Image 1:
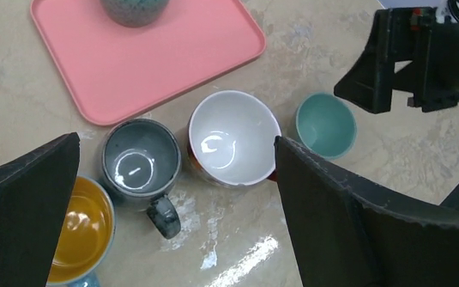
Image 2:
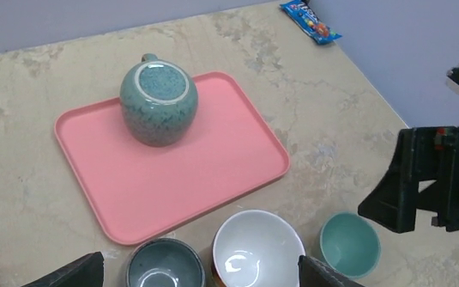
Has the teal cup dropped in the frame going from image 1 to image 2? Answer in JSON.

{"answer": "yes"}

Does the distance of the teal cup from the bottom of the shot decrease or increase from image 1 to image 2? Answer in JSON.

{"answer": "decrease"}

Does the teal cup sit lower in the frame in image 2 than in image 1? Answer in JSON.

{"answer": "yes"}

